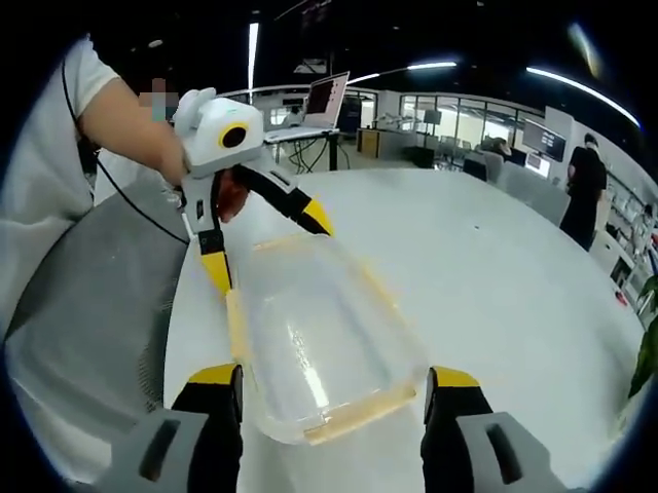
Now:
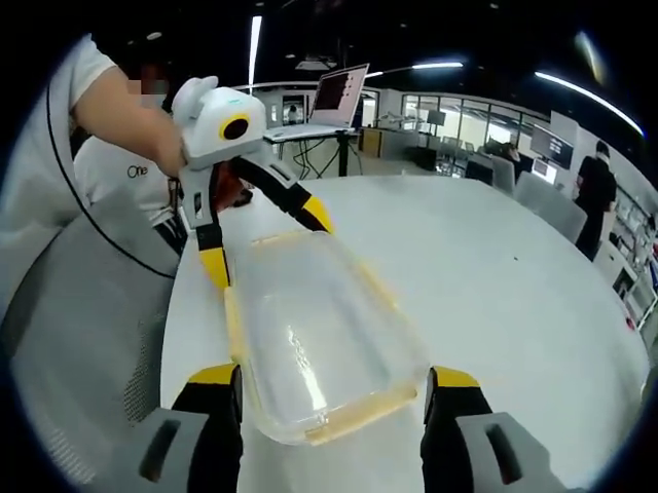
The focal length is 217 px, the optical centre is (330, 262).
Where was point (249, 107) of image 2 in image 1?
[246, 115]
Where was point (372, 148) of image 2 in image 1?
[371, 149]
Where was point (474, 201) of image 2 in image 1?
[449, 187]
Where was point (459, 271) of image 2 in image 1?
[413, 232]
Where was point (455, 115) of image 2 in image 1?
[452, 114]
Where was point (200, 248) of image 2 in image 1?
moved
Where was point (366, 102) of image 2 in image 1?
[364, 103]
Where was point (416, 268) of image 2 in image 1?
[375, 229]
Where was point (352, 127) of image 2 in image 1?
[336, 128]
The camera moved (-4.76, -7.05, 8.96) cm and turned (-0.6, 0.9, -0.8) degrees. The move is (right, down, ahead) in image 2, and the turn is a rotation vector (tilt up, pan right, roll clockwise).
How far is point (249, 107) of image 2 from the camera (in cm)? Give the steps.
Same point in image 1: (246, 115)
Lens distortion: too large to triangulate
Estimated depth ≈ 13.4 cm
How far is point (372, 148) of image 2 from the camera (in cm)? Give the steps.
Same point in image 1: (371, 149)
Lens distortion: too large to triangulate
Estimated depth ≈ 425.9 cm
